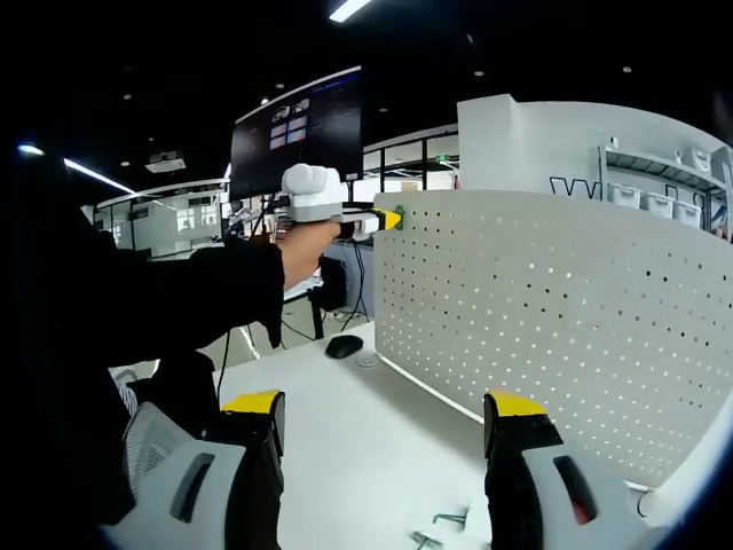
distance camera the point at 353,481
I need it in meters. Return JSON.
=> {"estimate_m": 0.25}
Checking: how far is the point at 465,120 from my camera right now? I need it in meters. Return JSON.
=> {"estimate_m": 2.44}
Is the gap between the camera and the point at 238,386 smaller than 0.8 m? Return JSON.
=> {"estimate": true}
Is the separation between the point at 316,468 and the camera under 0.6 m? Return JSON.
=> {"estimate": true}
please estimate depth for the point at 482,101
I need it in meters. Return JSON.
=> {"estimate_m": 2.17}
